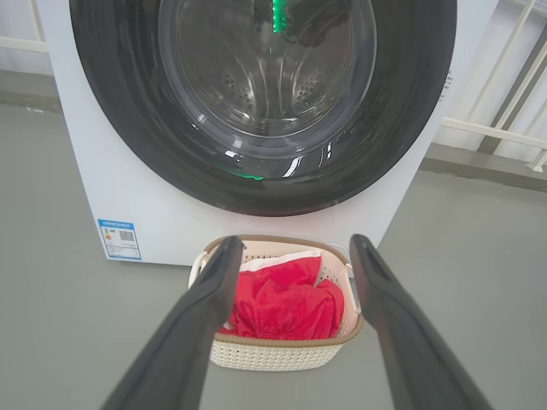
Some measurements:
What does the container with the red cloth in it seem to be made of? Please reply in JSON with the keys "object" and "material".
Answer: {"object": "container with the red cloth", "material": "plastic"}
Which object lies further away from the lens, the surface at [358, 156] or the surface at [544, 341]?
Answer: the surface at [544, 341]
Tell me the distance from the viewpoint to the surface at [80, 271].
Answer: 586 millimetres
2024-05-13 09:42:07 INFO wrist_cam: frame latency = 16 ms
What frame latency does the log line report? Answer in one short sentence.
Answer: The log reports a frame latency of 16 ms.
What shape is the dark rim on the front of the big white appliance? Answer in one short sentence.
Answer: The dark rim is round, like a ring.
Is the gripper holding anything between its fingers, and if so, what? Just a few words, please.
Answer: Nothing, it looks empty.
